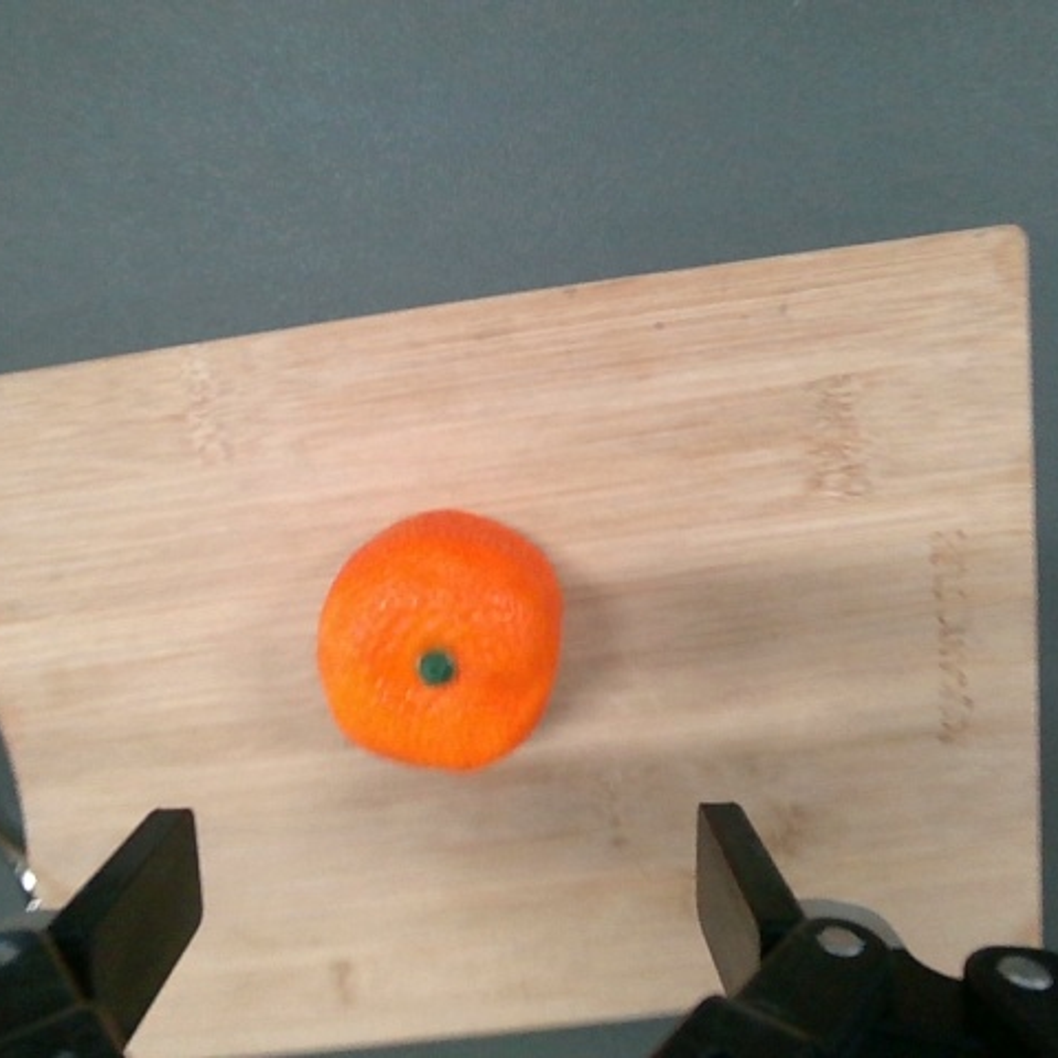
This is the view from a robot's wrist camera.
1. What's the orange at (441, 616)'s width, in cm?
6.0 cm
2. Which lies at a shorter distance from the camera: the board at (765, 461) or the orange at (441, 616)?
the orange
